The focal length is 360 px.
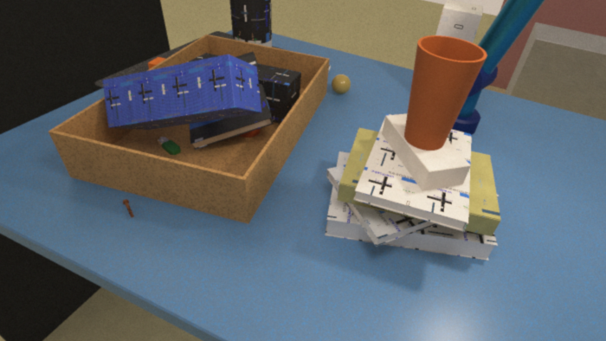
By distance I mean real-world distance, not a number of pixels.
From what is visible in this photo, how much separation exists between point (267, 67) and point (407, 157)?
1.109 feet

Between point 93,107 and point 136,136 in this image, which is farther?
point 136,136

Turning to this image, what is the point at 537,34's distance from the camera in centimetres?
163.0

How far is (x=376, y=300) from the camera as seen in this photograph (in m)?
0.394

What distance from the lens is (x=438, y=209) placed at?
38.3 centimetres

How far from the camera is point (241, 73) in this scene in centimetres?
48.4

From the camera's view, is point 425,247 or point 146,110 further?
point 146,110

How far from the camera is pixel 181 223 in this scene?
0.473 metres

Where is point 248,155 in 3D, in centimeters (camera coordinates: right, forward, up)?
(-8.4, 57.7, 2.3)

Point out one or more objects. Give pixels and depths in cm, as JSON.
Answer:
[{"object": "box", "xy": [183, 94], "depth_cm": 48.6}, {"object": "ball", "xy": [341, 84], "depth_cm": 72.9}, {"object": "plug", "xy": [169, 145], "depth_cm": 56.9}]

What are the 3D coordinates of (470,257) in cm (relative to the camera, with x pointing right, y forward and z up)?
(21.2, 44.1, -11.0)

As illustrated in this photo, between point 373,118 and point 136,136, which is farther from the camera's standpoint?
point 373,118

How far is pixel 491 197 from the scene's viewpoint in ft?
1.382

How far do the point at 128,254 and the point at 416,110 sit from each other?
36.4 centimetres

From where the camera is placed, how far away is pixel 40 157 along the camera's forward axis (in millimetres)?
561

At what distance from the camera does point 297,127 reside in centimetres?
59.3

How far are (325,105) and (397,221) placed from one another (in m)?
0.356

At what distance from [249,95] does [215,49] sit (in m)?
0.328
